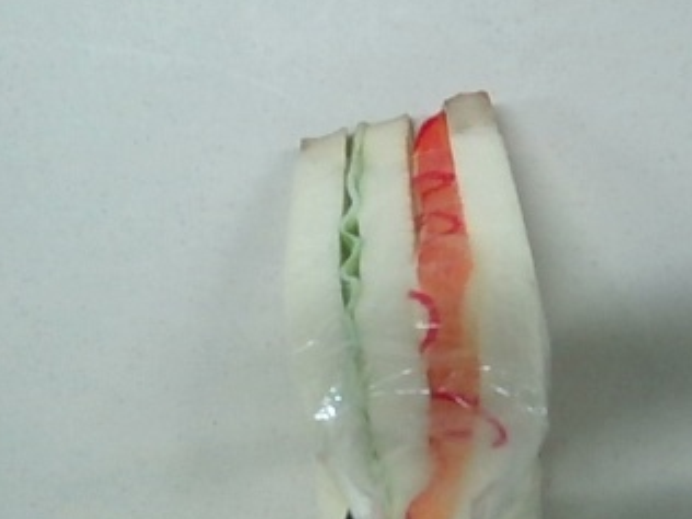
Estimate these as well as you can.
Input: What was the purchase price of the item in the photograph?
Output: The photograph cannot show its price.
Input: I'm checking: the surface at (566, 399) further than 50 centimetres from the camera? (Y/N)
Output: N
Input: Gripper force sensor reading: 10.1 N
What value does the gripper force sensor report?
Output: 10.1 N
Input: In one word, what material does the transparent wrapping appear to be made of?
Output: Plastic
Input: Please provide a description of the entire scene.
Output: A sandwich, partly enclosed in clear wrapping, rests on a plain pale surface. Its cut side shows three layers of white bread, with a green leafy filling on the left and an orange-red filling with thin red strips on the right. A soft shadow falls on the surface to the right.
